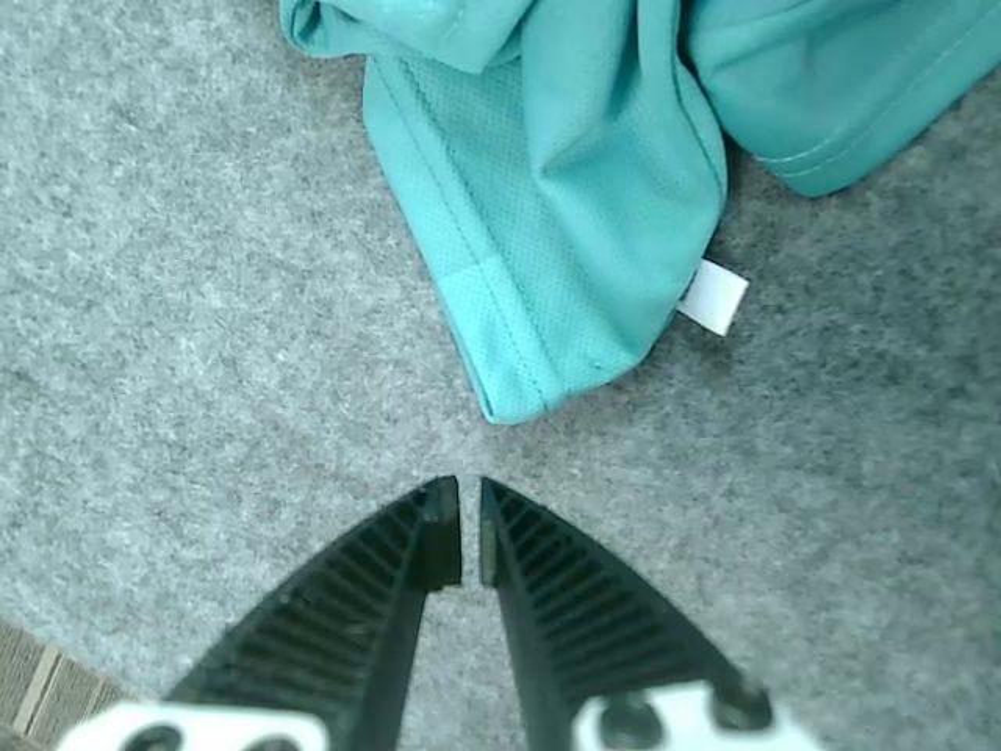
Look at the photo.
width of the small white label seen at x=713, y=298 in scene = 0.5in
